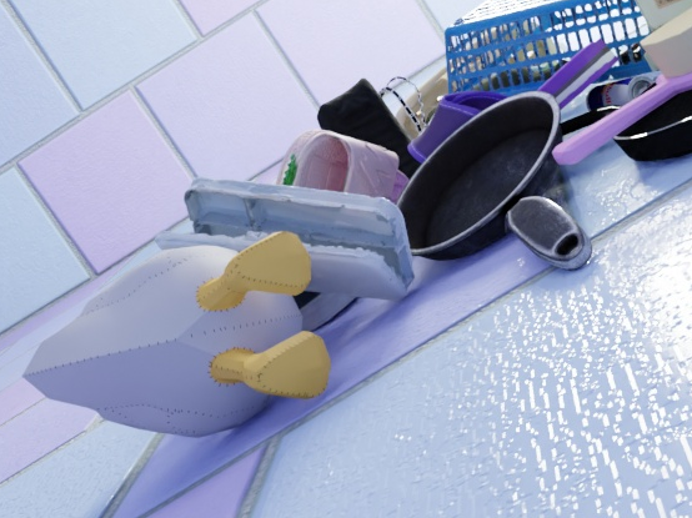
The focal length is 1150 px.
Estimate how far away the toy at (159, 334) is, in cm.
88.7
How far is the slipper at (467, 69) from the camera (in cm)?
151.9
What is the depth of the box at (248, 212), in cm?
95.8
